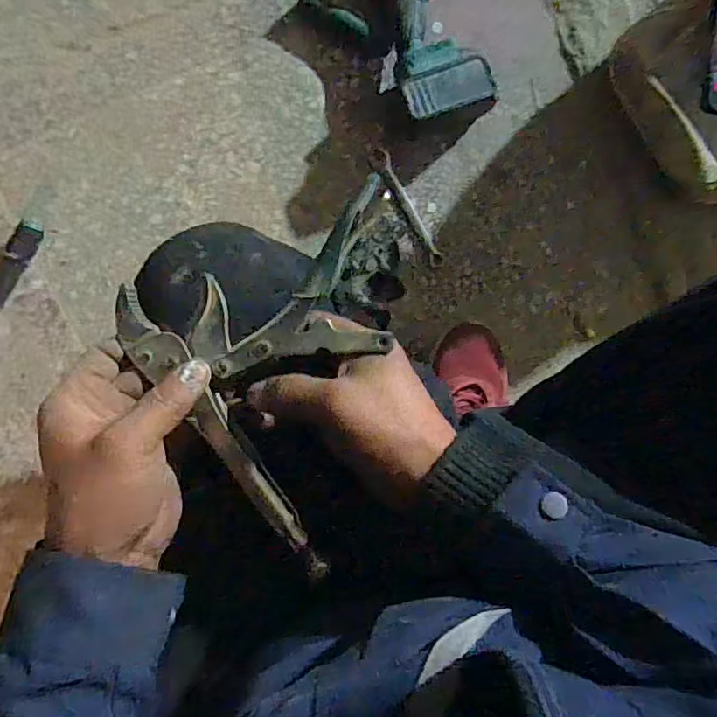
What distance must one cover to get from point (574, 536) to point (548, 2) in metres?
0.666

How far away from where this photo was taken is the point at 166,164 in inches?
26.62

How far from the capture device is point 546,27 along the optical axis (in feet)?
2.161

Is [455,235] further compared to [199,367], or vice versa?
[455,235]

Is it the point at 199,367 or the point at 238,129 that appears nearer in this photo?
the point at 199,367

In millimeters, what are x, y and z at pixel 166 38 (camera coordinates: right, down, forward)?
(-229, -384, 659)

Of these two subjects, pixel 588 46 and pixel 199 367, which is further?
pixel 588 46

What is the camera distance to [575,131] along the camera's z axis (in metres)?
0.671

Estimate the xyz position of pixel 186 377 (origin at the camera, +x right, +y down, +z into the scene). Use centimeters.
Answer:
(-10.5, 1.1, 34.5)

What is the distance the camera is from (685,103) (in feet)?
1.859

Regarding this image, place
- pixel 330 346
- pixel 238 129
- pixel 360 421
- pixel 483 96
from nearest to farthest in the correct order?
pixel 360 421 → pixel 330 346 → pixel 483 96 → pixel 238 129

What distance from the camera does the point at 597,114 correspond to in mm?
665

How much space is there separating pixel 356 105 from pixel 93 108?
0.314 metres

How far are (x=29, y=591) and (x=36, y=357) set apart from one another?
0.490m

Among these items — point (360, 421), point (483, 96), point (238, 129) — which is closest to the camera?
point (360, 421)

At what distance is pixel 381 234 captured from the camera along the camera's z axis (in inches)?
25.26

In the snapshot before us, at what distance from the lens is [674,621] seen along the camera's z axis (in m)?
0.252

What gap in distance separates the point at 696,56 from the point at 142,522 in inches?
25.72

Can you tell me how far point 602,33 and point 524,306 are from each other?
34.9 centimetres

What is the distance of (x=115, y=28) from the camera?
657 millimetres

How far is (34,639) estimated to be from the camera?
0.951ft

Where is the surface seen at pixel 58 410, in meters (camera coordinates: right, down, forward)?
(-0.171, 0.029, 0.327)
